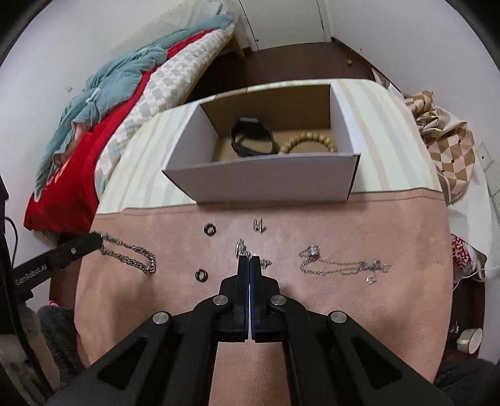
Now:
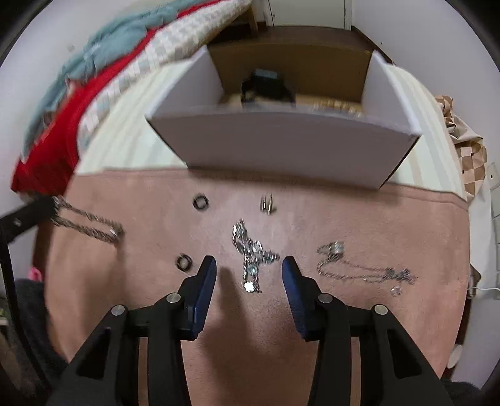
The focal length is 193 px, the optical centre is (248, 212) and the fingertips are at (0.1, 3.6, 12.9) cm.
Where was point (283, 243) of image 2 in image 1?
[273, 252]
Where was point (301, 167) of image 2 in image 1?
[280, 194]
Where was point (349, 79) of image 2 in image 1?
[317, 110]
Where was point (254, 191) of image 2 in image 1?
[249, 216]
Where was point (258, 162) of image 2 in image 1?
[248, 194]
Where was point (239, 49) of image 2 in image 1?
[224, 101]
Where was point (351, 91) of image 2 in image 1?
[321, 119]
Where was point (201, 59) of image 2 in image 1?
[195, 113]
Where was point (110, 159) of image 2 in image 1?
[130, 200]
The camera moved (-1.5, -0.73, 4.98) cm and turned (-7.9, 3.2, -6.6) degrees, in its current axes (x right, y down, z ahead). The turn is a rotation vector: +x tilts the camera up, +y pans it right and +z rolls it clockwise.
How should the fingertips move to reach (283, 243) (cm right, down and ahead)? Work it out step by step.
In image 1: (273, 252)
Lens distortion: small
With the camera's turn undone = (273, 252) rotated by (7.9, -3.2, 6.6) degrees = (259, 227)
Disparity in x = 259 - 283 = -24 px
Pixels from centre = 259 - 248 = 11 px
Depth = (focal length * move right - pixels from centre * move ahead) / disparity = (193 * (-1.5) - 11 * 4.98) / (-24) = (-289.5 - 54.78) / (-24) = -344.28 / (-24) = 14.3 cm
Right of the camera = (x - centre x) * depth / focal length = (283 - 248) * 14.3 / 193 = 2.6 cm
Down from the camera = (y - centre y) * depth / focal length = (243 - 212) * 14.3 / 193 = 2.3 cm
Offset = (right, down, depth) - fingertips = (2.6, 2.3, 14.3) - (0.1, 3.6, 12.9) = (2.5, -1.3, 1.4) cm
Between the fingers? no
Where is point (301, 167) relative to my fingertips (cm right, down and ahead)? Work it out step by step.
In image 1: (280, 194)
Lens distortion: small
With the camera's turn undone = (280, 194) rotated by (7.9, -3.2, 6.6) degrees = (273, 170)
Disparity in x = 273 - 301 = -28 px
Pixels from centre = 273 - 248 = 25 px
Depth = (focal length * move right - pixels from centre * move ahead) / disparity = (193 * (-1.5) - 25 * 4.98) / (-28) = (-289.5 - 124.5) / (-28) = -414 / (-28) = 14.8 cm
Right of the camera: about 4.2 cm
Down from the camera: about -3.6 cm
Offset = (right, down, depth) - fingertips = (4.2, -3.6, 14.8) - (0.1, 3.6, 12.9) = (4.1, -7.2, 1.9) cm
Between the fingers? no
